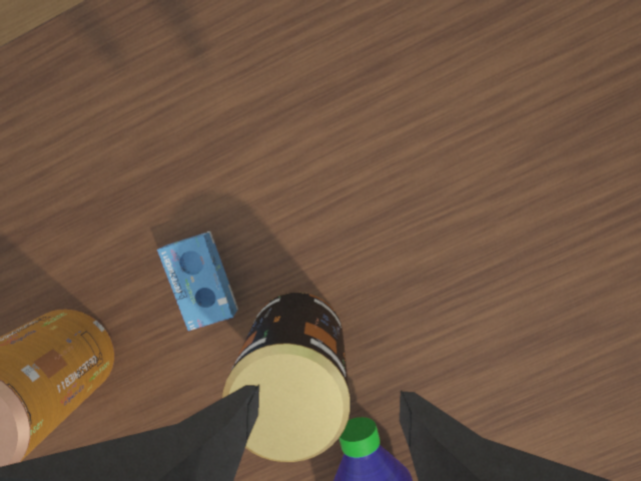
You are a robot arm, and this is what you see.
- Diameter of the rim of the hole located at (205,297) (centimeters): 1.6
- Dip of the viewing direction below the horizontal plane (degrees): 80
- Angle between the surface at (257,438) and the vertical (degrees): 90
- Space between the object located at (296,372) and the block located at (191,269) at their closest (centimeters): 1.6
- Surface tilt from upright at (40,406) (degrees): 0
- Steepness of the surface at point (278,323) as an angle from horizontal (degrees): 90
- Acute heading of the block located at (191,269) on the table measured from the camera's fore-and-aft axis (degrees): 22
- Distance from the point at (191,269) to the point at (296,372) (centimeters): 13.5
